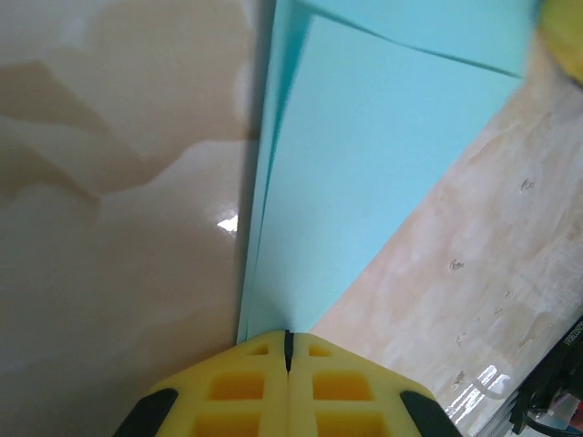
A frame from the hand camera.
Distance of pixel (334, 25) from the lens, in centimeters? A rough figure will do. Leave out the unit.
7
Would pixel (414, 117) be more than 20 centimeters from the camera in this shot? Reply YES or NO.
NO
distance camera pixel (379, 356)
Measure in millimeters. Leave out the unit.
131
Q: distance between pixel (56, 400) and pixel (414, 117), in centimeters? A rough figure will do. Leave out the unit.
10
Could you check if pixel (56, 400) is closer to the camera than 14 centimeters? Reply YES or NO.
YES
